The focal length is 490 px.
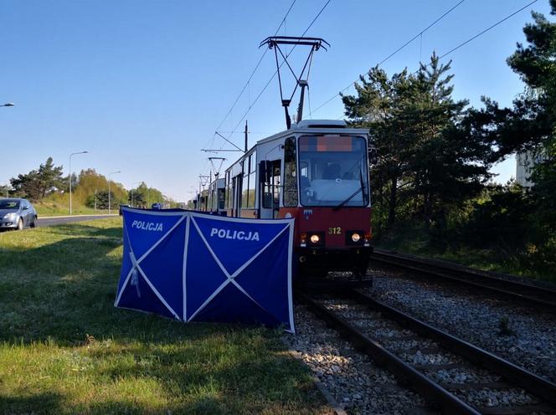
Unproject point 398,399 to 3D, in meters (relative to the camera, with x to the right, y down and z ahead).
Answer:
(1.14, 1.82, 4.65)

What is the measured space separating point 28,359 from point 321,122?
258 inches

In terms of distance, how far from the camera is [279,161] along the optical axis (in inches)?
394

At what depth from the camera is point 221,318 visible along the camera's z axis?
6848 millimetres

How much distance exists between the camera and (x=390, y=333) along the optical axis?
7.07 m

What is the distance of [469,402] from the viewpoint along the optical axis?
4.58 meters

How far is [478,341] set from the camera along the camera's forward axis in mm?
6613

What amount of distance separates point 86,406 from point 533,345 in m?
5.43

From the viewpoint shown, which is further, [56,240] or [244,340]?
[56,240]

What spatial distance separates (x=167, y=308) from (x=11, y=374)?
246 cm

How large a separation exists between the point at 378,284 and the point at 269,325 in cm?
508

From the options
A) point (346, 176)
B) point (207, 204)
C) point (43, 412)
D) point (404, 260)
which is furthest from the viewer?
point (207, 204)

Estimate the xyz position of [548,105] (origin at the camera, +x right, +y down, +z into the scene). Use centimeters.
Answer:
(736, -277, 1338)

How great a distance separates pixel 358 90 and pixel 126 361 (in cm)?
2886

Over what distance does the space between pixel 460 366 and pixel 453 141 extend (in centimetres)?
1767

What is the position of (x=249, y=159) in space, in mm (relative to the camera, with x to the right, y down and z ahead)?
(-757, -1261, 12859)

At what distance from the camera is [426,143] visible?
914 inches

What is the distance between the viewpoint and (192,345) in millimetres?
5887

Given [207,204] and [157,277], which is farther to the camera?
[207,204]

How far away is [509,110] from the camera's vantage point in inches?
700

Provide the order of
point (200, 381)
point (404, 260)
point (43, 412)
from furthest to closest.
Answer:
point (404, 260)
point (200, 381)
point (43, 412)

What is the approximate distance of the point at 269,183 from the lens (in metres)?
10.6

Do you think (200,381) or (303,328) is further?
(303,328)
